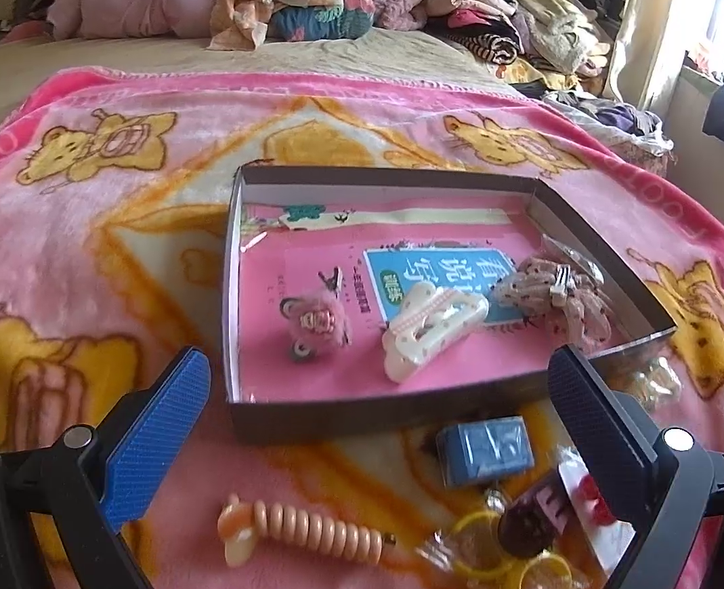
How long would a straight line from the point at (322, 91) to the point at (200, 320) be?
(A) 495 mm (B) 848 mm
Answer: (A) 495 mm
Which is the closer of the two, the point at (558, 156) or the point at (200, 320)?
(A) the point at (558, 156) (B) the point at (200, 320)
Answer: (B) the point at (200, 320)
distance camera the point at (523, 13)
(A) 6606 mm (B) 635 mm (C) 3026 mm (D) 1386 mm
Answer: (D) 1386 mm
